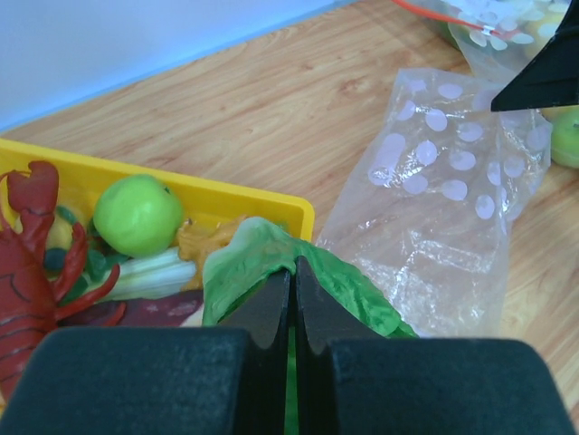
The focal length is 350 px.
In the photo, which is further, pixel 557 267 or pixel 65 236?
pixel 557 267

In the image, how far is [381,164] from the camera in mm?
390

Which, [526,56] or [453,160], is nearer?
[453,160]

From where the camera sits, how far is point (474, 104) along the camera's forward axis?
393 mm

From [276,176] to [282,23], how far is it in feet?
0.947

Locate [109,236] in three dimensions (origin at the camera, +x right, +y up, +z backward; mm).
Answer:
(-168, -15, -316)

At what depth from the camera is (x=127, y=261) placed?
35.9cm

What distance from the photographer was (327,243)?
0.408 metres

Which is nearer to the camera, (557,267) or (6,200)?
(6,200)

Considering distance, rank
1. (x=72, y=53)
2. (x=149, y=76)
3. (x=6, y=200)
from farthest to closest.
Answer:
(x=149, y=76), (x=72, y=53), (x=6, y=200)

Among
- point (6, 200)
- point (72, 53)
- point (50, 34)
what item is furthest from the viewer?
point (72, 53)

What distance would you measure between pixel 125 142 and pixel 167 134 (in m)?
0.054

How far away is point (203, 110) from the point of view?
48.2 centimetres

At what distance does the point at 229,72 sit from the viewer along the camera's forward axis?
51.4cm

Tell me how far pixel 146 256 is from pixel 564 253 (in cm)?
51.1

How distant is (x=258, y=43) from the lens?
0.543m

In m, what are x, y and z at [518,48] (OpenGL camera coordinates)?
(0.327, 0.251, -0.510)

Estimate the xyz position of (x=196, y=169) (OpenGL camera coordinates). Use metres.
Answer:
(-0.125, 0.063, -0.445)

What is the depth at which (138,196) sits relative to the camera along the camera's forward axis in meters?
0.321

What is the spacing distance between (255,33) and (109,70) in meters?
0.226

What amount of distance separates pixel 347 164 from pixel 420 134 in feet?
0.358

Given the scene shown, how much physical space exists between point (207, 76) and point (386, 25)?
0.318 m

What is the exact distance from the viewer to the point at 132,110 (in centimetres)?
47.0
